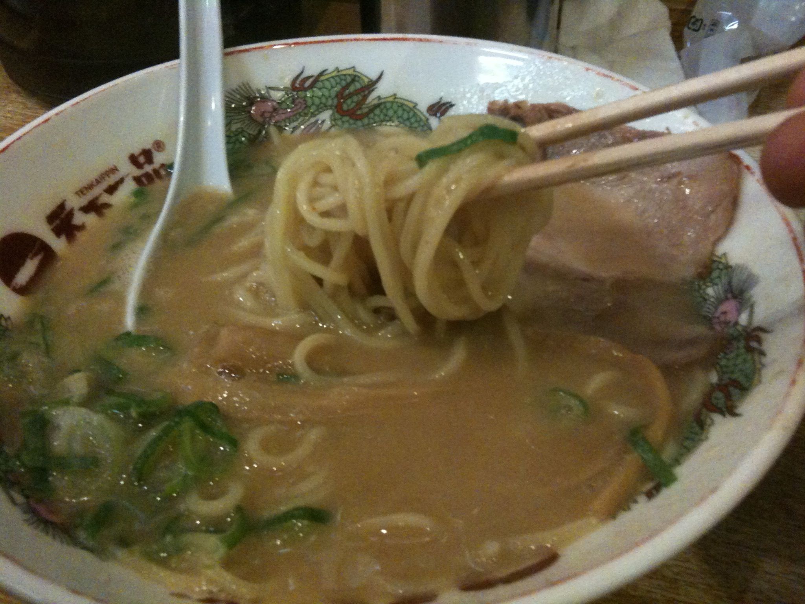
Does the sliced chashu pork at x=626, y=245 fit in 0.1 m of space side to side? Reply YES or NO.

YES.

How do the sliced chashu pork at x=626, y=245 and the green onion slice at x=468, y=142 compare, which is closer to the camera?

The green onion slice.

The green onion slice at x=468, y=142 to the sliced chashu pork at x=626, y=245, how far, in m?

0.07 m.

